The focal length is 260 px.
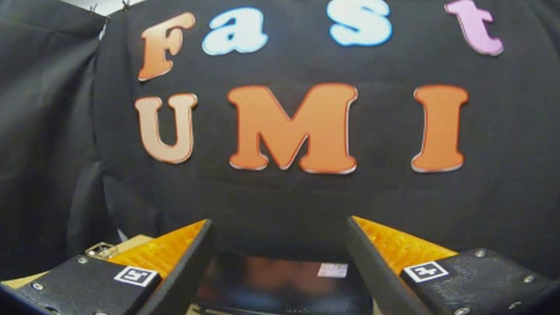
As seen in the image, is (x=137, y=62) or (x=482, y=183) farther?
(x=137, y=62)

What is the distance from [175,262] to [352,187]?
2.240 feet

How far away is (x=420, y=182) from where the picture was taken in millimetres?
673

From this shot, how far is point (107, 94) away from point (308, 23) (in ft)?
3.131

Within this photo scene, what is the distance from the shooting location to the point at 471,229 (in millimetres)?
633

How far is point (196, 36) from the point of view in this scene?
0.810 meters

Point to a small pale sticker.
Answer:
[333, 269]

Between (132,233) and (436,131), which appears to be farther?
(132,233)

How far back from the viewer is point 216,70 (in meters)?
0.800

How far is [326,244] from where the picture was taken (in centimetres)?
76.8

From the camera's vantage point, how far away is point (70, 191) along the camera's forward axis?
2.838 ft

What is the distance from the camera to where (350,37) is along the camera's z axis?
671 millimetres

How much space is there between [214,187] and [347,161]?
0.446m

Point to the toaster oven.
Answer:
(281, 301)

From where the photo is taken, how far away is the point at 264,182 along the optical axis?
0.800 meters

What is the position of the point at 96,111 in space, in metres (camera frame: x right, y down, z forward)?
(-0.897, -0.232, 1.004)

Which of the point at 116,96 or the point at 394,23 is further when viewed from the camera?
the point at 116,96

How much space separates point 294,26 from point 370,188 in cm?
62.0

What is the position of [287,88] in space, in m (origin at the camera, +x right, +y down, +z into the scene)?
(0.021, -0.237, 0.740)
